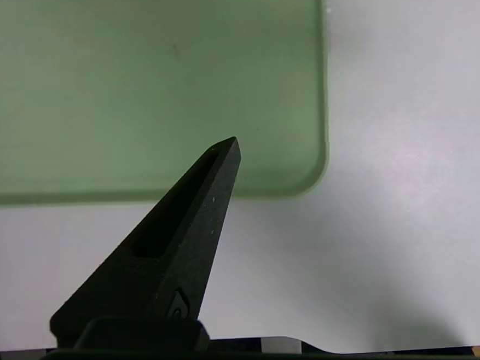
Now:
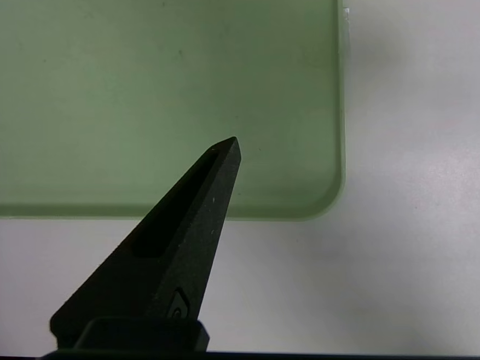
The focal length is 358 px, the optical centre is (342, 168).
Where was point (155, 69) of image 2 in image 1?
[147, 61]
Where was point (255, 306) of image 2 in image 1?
[245, 283]
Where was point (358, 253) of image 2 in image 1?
[340, 228]
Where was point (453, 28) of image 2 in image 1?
[420, 27]
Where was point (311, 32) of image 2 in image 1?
[296, 29]
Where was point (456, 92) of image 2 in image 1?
[423, 83]
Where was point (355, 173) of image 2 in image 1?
[337, 156]
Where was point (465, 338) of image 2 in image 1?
[435, 300]
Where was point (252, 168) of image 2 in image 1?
[242, 153]
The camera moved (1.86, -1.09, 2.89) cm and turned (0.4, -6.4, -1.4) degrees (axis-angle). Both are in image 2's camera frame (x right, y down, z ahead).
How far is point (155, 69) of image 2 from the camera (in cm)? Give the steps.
Same point in image 1: (147, 61)
Lens distortion: small
Corrected for the turn = (147, 61) rotated by (-0.4, 6.4, 1.4) degrees = (199, 65)
Disparity in x = 199 - 155 = 44 px
Pixels from centre = 199 - 342 = -143 px
Depth = (focal length * move right - pixels from centre * move ahead) / disparity = (358 * 1.86 - (-143) * 2.89) / 44 = (665.88 - (-413.27)) / 44 = 1079.15 / 44 = 24.5 cm
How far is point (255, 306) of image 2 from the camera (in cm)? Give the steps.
Same point in image 1: (245, 283)
Lens distortion: small
Corrected for the turn = (245, 283) rotated by (-0.4, 6.4, 1.4) degrees = (284, 281)
Disparity in x = 284 - 255 = 29 px
Pixels from centre = 284 - 342 = -58 px
Depth = (focal length * move right - pixels from centre * move ahead) / disparity = (358 * 1.86 - (-58) * 2.89) / 29 = (665.88 - (-167.62)) / 29 = 833.5 / 29 = 28.7 cm
